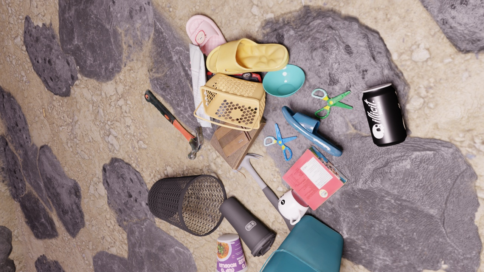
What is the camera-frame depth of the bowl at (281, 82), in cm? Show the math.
Edge pixels: (262, 80), (304, 80)
Real span across the line of sight ~ 12.3 cm
Span in pixels = 304 - 262 = 42 px
Focal length ~ 350 px
Depth = focal length * real span / span in pixels = 350 * 12.3 / 42 = 102.5 cm
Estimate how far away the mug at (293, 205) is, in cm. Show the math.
Edge pixels: (281, 196), (301, 217)
Real span across the line of sight ~ 9.2 cm
Span in pixels = sqrt((301 - 281)**2 + (217 - 196)**2) = 29 px
Depth = focal length * real span / span in pixels = 350 * 9.2 / 29 = 111.0 cm
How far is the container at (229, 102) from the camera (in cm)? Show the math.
Edge pixels: (200, 91), (264, 107)
Real span across the line of sight ~ 19.7 cm
Span in pixels = sqrt((264 - 200)**2 + (107 - 91)**2) = 66 px
Depth = focal length * real span / span in pixels = 350 * 19.7 / 66 = 104.5 cm
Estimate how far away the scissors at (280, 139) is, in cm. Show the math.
Edge pixels: (265, 137), (292, 156)
Real span across the line of sight ~ 10.5 cm
Span in pixels = sqrt((292 - 265)**2 + (156 - 137)**2) = 33 px
Depth = focal length * real span / span in pixels = 350 * 10.5 / 33 = 111.4 cm
